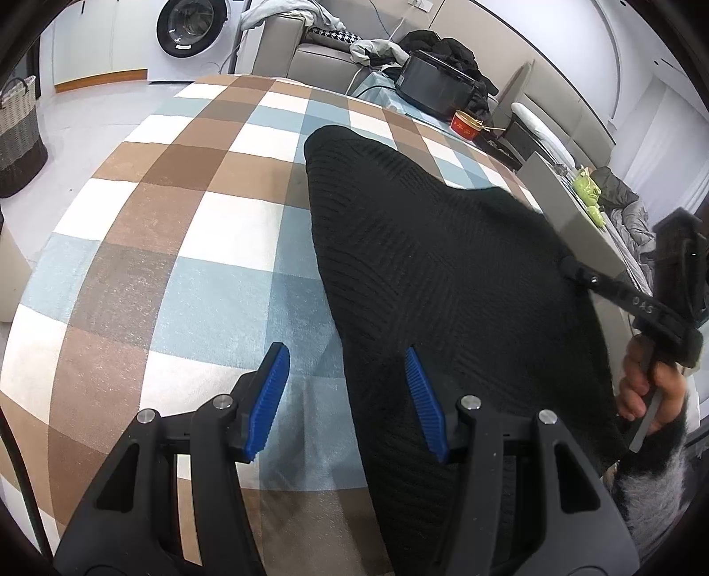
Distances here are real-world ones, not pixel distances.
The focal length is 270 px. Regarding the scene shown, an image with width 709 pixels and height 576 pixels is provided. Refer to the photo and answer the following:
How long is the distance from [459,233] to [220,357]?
233mm

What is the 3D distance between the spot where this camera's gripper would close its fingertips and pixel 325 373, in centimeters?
4.3

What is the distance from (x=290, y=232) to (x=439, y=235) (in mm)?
128

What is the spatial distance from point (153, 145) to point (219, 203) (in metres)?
0.129

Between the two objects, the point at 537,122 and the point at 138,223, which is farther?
the point at 537,122

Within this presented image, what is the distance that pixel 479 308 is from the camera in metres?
0.208

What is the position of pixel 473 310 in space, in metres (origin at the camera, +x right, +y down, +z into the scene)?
(0.102, 0.024, 0.204)

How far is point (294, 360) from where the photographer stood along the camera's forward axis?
0.162 metres

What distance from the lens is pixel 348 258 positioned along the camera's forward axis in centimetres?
16.0

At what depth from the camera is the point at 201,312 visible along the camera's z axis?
15.5cm

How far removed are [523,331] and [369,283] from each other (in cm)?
17.0

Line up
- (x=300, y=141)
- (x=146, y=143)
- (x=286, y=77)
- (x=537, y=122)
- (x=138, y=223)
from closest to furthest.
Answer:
(x=138, y=223) < (x=146, y=143) < (x=300, y=141) < (x=286, y=77) < (x=537, y=122)

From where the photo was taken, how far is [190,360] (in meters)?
0.137

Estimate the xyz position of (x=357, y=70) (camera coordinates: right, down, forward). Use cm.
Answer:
(6.1, -123.0, 125.2)

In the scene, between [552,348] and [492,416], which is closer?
[492,416]

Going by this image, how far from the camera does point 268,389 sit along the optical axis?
0.089 meters

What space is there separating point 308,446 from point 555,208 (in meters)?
0.994

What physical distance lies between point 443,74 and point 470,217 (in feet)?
3.052

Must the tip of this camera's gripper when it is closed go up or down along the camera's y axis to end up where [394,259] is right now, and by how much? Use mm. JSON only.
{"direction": "up", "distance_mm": 49}

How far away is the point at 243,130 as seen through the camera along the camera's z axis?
27.0 cm

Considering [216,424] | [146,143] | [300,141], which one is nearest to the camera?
[216,424]

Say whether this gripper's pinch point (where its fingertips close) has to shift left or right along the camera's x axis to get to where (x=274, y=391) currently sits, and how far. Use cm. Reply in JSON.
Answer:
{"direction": "left", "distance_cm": 2.7}

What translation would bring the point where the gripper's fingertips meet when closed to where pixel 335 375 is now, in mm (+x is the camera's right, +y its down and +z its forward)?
(-7, 25, 35)

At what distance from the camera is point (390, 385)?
0.134 m

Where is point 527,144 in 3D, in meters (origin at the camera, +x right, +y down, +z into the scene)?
(1.682, -1.272, 1.913)

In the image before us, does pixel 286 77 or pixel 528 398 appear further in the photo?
pixel 286 77

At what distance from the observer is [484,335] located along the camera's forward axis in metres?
0.195
